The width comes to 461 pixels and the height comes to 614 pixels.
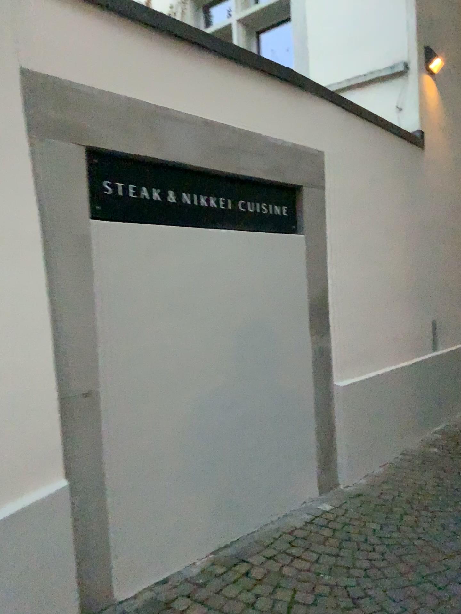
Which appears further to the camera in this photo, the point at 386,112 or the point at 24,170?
the point at 386,112

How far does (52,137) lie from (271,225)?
1.34 meters

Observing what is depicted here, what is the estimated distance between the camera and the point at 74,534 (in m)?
1.97

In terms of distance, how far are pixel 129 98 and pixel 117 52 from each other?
186 mm

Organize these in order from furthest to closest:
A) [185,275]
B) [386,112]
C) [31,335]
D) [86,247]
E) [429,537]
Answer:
1. [386,112]
2. [429,537]
3. [185,275]
4. [86,247]
5. [31,335]

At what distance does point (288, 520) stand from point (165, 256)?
157 centimetres

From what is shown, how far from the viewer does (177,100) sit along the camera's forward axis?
239 centimetres

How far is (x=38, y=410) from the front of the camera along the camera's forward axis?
1.74 metres

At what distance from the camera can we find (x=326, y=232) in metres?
3.27

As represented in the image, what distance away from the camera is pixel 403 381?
417 cm

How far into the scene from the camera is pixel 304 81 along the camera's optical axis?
123 inches

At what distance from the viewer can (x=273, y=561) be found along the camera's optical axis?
7.65 ft

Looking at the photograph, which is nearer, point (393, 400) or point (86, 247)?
point (86, 247)

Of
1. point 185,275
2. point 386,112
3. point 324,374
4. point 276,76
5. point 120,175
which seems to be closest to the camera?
point 120,175

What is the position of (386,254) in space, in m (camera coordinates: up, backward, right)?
(0.37, -4.06, 1.25)

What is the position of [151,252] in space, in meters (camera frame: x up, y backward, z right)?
(0.22, -2.27, -0.35)

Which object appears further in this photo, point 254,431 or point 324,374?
point 324,374

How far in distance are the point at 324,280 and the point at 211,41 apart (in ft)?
5.01

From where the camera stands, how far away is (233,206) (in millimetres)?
2707

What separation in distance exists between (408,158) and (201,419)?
3236mm

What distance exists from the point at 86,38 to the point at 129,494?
1.88m

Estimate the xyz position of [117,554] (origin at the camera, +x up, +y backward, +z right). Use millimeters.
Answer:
(-1049, -2104, -462)

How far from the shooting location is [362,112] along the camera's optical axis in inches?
149
